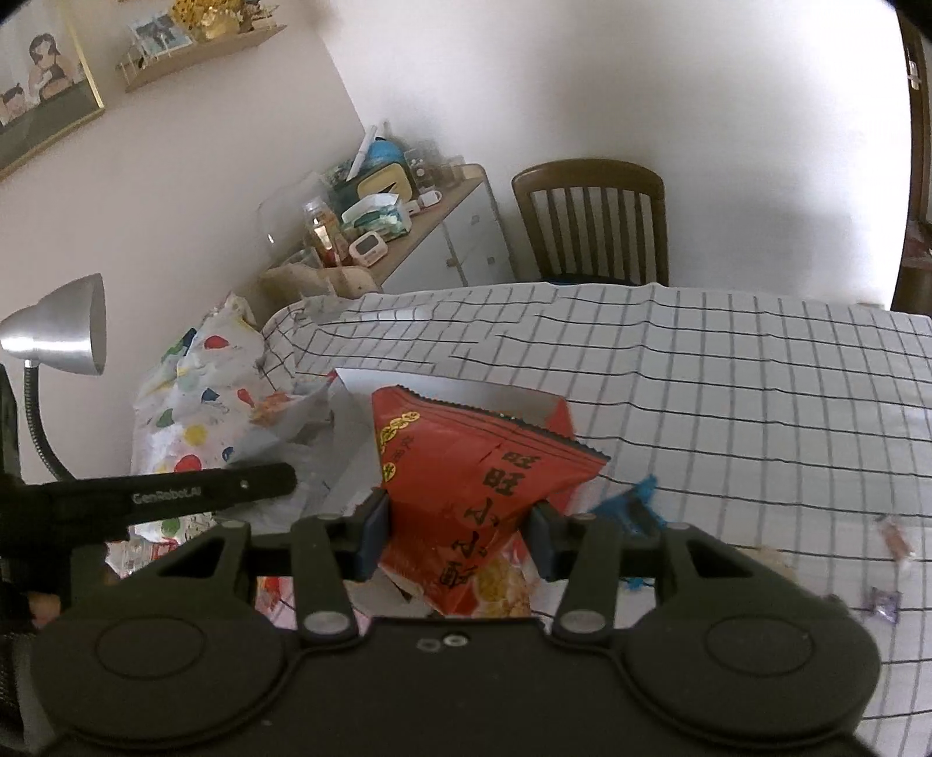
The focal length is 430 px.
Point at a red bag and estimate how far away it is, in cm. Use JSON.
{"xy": [464, 474], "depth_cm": 11.7}
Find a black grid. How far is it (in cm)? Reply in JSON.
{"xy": [778, 418], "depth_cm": 35.3}
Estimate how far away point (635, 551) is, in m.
0.082
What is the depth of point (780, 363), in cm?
39.6
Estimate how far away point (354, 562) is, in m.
0.089
